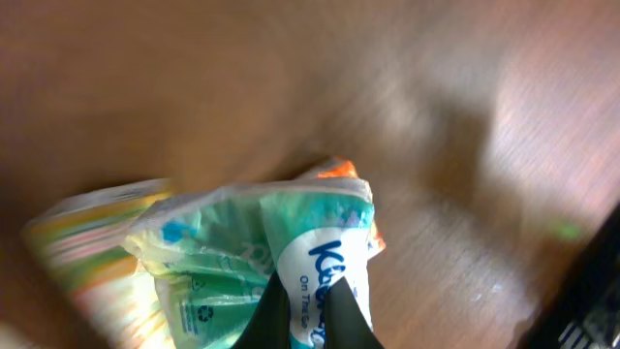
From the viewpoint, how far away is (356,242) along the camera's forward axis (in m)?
0.085

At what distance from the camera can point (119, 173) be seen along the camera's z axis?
192 millimetres

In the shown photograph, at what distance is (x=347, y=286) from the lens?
0.263ft

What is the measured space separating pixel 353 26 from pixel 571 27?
8.89 inches

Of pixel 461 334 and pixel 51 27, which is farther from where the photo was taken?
pixel 461 334

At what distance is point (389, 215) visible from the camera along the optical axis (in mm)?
258

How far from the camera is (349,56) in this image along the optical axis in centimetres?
22.7

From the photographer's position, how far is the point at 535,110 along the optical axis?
0.960 feet

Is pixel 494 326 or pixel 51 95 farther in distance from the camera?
pixel 494 326

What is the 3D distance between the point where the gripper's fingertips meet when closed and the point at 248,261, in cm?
2.0

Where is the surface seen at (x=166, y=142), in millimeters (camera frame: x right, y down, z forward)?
(-92, -21, 198)

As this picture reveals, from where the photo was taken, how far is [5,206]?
177 millimetres

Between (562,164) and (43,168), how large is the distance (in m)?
0.432

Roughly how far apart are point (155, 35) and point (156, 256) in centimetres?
14.5

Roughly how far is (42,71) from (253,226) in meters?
0.169

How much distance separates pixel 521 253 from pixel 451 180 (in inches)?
4.91

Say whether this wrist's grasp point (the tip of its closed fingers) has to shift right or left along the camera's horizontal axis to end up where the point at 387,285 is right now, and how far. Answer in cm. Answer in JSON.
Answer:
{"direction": "right", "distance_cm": 6.6}

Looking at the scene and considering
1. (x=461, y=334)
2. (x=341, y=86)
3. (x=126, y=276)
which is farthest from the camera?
(x=461, y=334)

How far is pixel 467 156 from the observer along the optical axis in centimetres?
27.5

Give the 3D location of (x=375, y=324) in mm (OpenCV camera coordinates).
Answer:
(55, 129, 271)

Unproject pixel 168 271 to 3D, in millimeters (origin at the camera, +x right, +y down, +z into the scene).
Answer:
(-49, 33, 107)

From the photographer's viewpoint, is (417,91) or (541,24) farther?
(541,24)

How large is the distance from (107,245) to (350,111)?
173 mm

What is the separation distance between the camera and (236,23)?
201 mm

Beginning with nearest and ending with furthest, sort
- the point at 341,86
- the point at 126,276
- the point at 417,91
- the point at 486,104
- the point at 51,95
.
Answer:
the point at 126,276 < the point at 51,95 < the point at 341,86 < the point at 417,91 < the point at 486,104

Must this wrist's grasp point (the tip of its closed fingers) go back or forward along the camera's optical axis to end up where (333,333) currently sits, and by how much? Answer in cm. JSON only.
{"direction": "back", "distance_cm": 3.4}

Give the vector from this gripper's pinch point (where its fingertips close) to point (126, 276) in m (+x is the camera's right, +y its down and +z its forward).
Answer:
(-0.089, 0.016, 0.057)
